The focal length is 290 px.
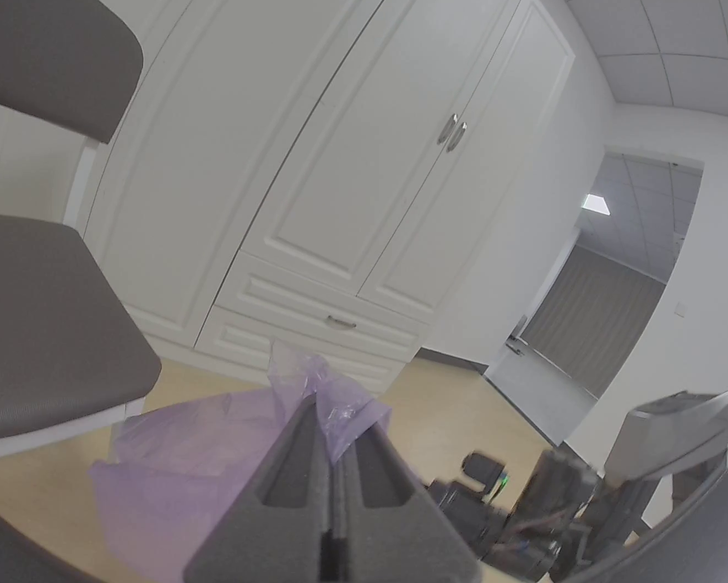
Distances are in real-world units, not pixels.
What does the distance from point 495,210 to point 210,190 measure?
963 millimetres

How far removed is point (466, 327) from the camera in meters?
2.17

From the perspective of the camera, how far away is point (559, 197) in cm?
196.7

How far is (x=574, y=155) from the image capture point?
1.84 meters

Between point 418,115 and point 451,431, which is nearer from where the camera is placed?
point 418,115

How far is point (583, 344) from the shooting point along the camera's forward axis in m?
5.41

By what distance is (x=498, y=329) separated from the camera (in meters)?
2.38

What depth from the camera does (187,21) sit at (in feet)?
1.27

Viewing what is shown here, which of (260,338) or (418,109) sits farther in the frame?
(260,338)

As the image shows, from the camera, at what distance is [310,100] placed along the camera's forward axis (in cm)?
59.4

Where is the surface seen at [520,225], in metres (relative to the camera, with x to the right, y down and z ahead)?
(1.139, -0.446, 1.902)

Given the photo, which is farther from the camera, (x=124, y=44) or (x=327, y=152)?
(x=327, y=152)

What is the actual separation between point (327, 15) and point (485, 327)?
7.526ft

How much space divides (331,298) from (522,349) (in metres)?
5.99

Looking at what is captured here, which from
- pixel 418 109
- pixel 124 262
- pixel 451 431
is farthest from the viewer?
pixel 451 431

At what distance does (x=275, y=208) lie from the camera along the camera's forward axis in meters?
0.69

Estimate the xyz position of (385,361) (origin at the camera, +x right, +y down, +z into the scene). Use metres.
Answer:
(0.085, 0.275, 1.132)

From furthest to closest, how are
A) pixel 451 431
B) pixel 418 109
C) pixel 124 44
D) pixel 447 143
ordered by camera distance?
pixel 451 431
pixel 447 143
pixel 418 109
pixel 124 44

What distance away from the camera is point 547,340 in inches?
236.35

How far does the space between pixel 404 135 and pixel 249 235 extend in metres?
0.52

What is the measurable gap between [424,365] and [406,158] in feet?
5.20

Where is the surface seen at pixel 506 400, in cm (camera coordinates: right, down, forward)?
(120.2, 93.2, 226.4)

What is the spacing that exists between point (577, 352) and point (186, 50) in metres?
7.38
